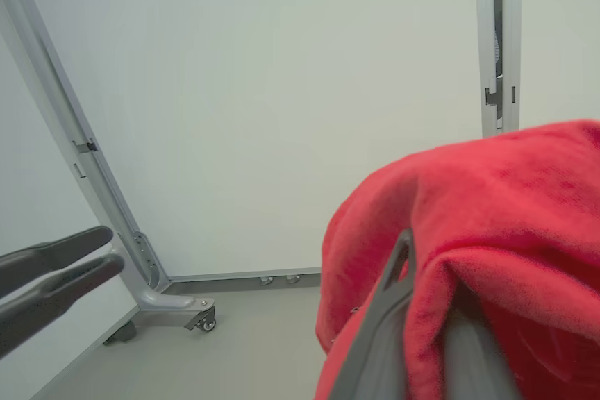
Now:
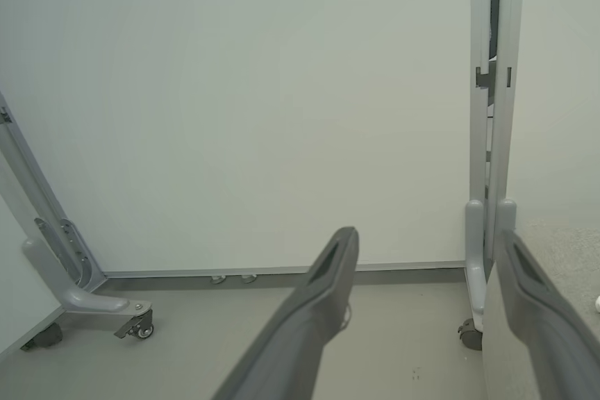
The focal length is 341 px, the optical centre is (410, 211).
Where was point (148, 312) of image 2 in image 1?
[212, 308]
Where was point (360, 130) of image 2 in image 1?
[388, 145]
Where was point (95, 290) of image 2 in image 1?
[163, 292]
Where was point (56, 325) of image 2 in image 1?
[131, 323]
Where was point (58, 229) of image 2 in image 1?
[132, 240]
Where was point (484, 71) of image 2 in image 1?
[492, 90]
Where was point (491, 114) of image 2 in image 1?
[500, 125]
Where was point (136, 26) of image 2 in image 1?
[205, 68]
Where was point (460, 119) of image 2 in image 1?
[474, 131]
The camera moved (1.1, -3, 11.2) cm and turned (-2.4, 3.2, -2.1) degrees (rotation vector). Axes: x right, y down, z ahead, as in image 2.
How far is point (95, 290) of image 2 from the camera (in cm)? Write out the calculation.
Match in image 1: (163, 292)
Lens distortion: too large to triangulate
Depth by eye ≈ 84.5 cm
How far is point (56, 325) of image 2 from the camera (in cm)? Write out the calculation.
Match in image 1: (131, 323)
Lens distortion: too large to triangulate
Depth by eye ≈ 76.3 cm
